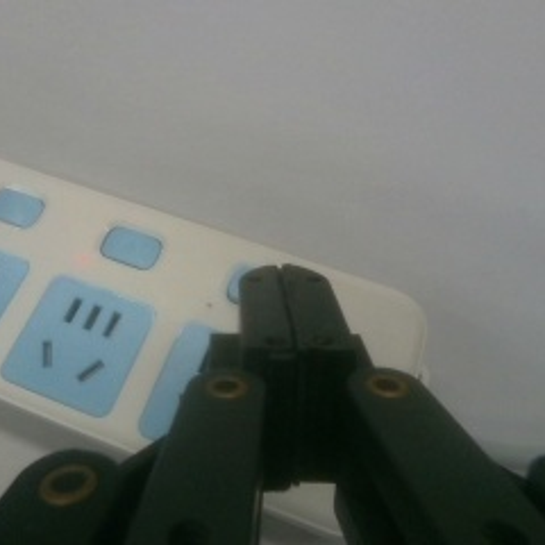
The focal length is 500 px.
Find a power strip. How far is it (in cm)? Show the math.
Position in the image: (39, 289)
Opposite edges: (99, 439), (172, 217)
Size in pixels = √((172 - 99)² + (439 - 217)²) = 234 px
True size ≈ 6.9 cm
Distance = focal length · true size / size in pixels = 500 · 6.9 / 234 = 14.7 cm
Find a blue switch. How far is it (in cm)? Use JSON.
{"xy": [14, 207], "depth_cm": 15.9}
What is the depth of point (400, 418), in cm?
6.5
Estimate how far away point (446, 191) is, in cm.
19.6
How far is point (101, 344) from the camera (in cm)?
13.9
